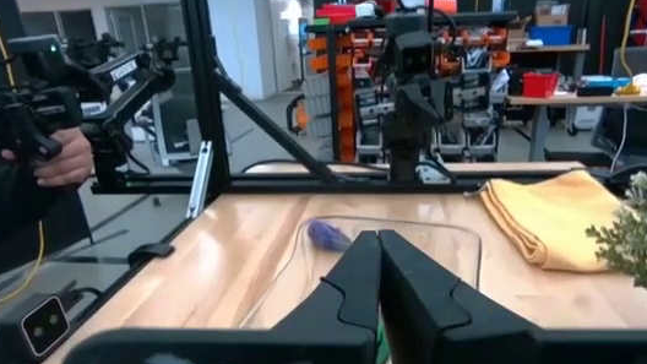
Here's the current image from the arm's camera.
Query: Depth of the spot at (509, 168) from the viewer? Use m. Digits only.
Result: 0.77
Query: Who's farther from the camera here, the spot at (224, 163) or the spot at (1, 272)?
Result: spot at (1, 272)
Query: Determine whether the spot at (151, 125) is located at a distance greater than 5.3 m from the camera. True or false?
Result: false
